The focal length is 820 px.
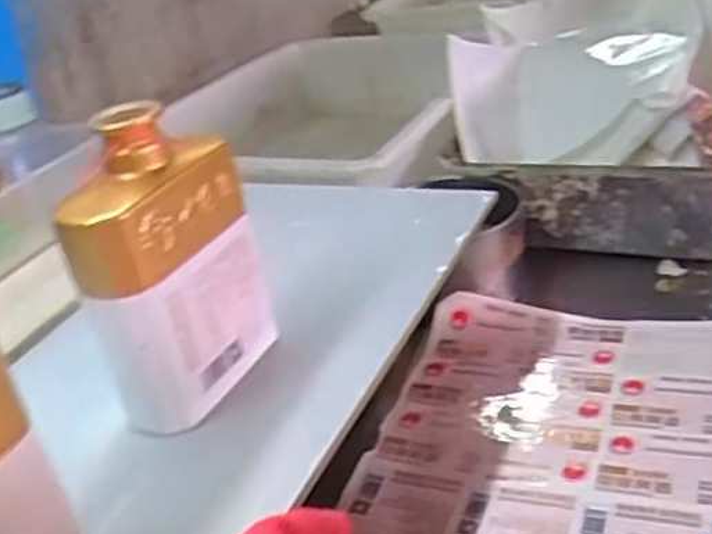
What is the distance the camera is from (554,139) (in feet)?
3.226

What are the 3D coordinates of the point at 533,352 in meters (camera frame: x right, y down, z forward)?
(0.145, 0.070, 0.672)

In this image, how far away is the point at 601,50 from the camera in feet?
2.759

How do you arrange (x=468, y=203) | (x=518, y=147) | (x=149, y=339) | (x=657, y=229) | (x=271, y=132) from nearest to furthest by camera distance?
(x=149, y=339) < (x=468, y=203) < (x=657, y=229) < (x=518, y=147) < (x=271, y=132)

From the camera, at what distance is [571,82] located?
0.878 meters

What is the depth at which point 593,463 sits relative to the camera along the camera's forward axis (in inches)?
21.31

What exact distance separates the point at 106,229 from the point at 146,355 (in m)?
0.071

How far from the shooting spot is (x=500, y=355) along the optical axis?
2.202ft

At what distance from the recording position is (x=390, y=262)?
71.8 cm

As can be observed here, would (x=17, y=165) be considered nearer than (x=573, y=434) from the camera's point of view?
No

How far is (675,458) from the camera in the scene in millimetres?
533

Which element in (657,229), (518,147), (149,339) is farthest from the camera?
(518,147)

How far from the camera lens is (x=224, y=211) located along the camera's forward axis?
47.3 centimetres

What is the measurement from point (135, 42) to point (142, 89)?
0.060 metres

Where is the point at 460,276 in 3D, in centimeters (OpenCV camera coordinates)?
(9.0, 0.8, 70.8)

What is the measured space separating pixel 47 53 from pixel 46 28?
1.03 inches

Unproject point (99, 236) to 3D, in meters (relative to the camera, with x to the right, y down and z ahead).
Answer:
(-0.127, -0.015, 0.406)

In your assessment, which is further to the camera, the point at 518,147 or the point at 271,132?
the point at 271,132

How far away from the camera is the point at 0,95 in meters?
0.719

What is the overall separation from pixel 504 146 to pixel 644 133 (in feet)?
0.862

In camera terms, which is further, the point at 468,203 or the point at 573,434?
the point at 468,203

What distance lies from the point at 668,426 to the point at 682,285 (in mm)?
189

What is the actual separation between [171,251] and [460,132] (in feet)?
1.630
